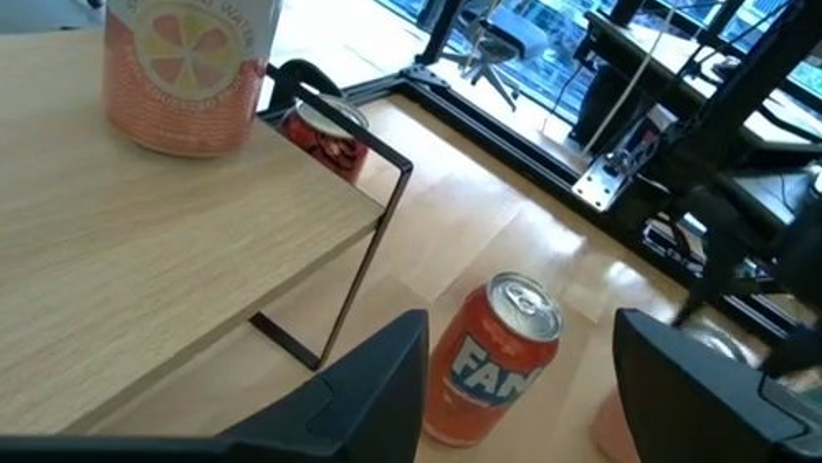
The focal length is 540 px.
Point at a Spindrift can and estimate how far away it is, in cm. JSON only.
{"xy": [184, 33], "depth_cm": 20.7}
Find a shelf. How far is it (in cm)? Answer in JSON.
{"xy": [133, 248], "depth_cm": 20.4}
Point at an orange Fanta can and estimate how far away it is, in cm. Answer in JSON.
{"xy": [490, 354], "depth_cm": 31.1}
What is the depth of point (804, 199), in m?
1.01
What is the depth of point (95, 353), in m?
0.17
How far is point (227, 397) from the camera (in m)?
0.33
